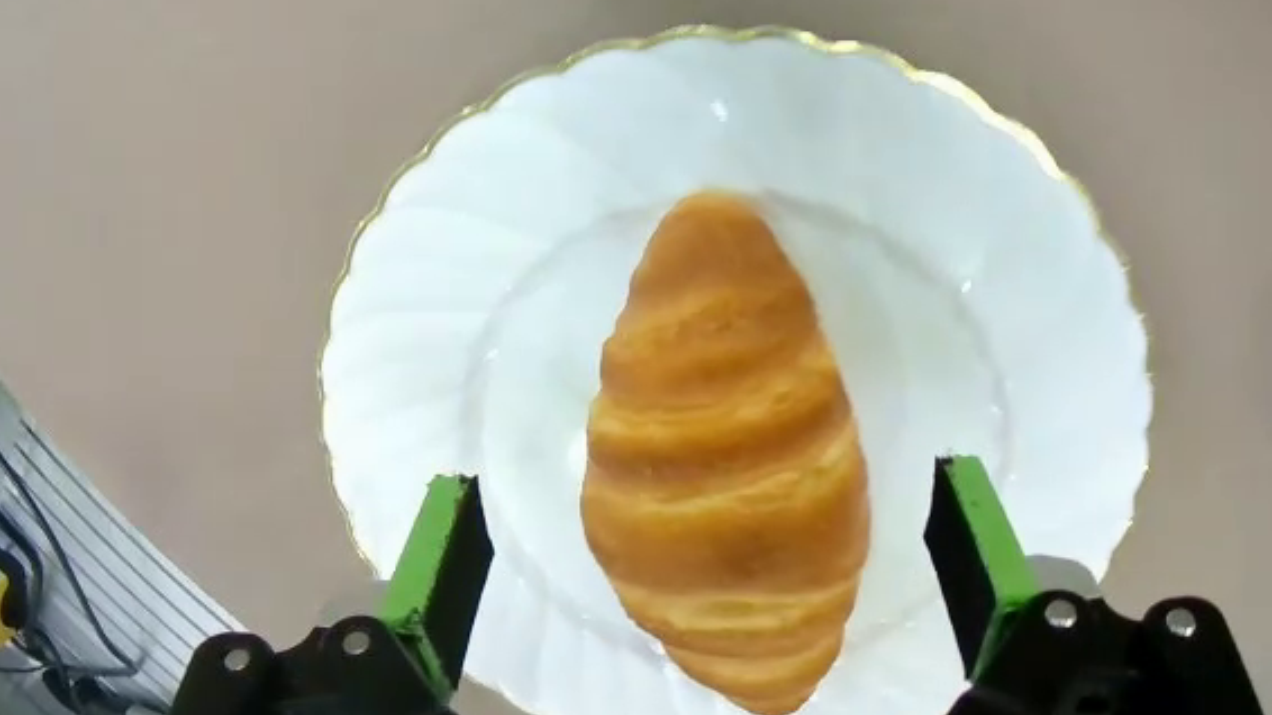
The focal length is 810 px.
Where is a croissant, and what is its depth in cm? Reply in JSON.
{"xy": [722, 495], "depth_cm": 16.7}
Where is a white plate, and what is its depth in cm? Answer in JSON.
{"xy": [962, 270], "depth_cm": 18.1}
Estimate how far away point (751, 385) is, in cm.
16.9
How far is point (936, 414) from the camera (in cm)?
19.4
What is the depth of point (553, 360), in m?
0.203
